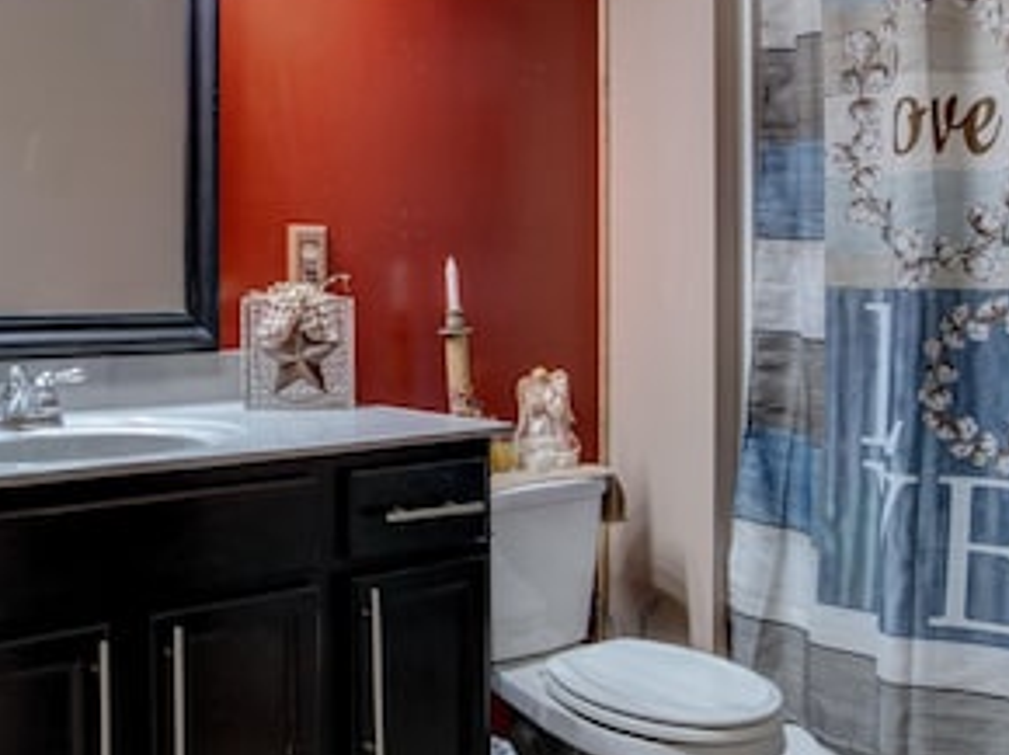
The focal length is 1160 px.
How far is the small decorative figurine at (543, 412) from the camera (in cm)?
242.0
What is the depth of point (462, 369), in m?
2.350
